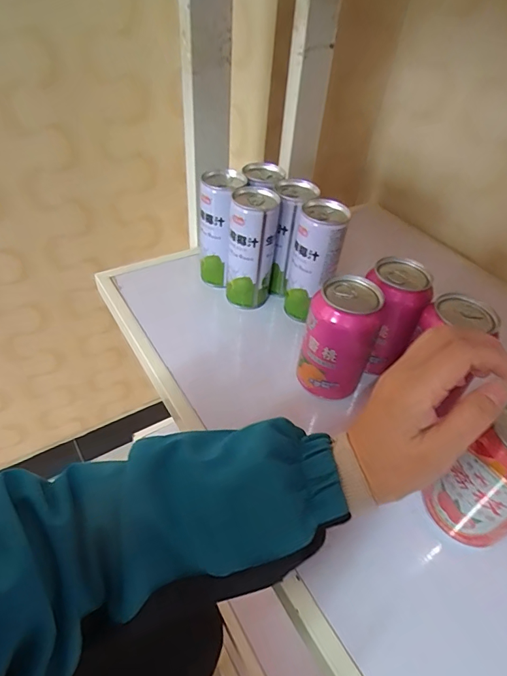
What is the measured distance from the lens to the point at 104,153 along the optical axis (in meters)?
0.732

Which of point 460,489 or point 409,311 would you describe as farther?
point 409,311

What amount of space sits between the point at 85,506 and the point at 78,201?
621 mm

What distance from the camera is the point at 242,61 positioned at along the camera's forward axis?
0.604 m

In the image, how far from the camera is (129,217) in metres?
0.803

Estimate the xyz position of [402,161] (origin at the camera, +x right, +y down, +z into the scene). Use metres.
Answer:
(0.240, -0.283, 0.673)

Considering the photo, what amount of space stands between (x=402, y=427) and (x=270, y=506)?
9.4 cm

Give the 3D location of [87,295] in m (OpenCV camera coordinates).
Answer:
(-0.348, -0.090, 0.877)

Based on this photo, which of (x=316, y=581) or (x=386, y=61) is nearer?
(x=316, y=581)

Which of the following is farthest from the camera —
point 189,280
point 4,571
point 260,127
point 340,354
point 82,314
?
point 82,314

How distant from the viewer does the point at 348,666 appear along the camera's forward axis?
0.266m

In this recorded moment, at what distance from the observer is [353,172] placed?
0.732 meters

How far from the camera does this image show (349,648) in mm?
272

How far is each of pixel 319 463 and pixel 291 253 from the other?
0.256 m

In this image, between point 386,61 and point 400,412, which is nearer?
point 400,412

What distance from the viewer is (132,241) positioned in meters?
0.830

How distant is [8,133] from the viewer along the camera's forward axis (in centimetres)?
66.1

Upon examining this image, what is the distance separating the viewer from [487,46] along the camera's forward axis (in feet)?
1.761

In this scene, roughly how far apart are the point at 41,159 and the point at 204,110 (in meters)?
0.387

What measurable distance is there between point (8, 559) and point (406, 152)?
27.64 inches

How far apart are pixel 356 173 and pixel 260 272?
38.0 cm

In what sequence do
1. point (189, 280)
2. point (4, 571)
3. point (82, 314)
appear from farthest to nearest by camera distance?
point (82, 314) → point (189, 280) → point (4, 571)

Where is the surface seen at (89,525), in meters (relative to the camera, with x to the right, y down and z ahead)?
(-0.108, 0.124, 0.277)
